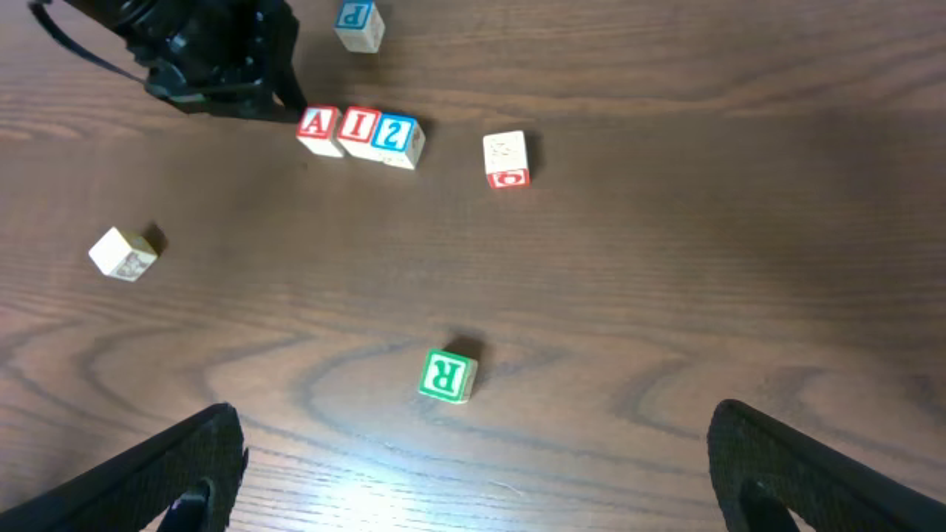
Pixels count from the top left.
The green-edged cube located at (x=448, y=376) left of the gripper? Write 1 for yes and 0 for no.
1

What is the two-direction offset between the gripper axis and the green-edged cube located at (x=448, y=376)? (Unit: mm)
In the tool frame, pointing the fingers straight at the green-edged cube located at (x=448, y=376) calls for a shift of 14 mm left and 125 mm down.

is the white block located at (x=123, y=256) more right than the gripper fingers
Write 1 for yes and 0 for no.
0

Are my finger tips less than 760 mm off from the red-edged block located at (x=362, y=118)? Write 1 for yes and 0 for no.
1

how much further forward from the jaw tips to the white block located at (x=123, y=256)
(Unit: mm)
The approach depth from the fingertips to the white block located at (x=123, y=256) is about 283 mm.

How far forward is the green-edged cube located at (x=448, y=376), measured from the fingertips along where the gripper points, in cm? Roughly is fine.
The forward distance from the fingertips along the tool axis to the green-edged cube located at (x=448, y=376) is 18 cm.

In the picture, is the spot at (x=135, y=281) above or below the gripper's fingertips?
The spot at (x=135, y=281) appears above the gripper's fingertips in the picture.

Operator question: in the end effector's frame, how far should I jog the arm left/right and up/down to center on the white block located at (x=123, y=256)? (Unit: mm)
The alignment correction needed for the white block located at (x=123, y=256) in the gripper frame is 285 mm left and 85 mm down.

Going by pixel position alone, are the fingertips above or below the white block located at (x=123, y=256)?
In the picture, the fingertips are below the white block located at (x=123, y=256).

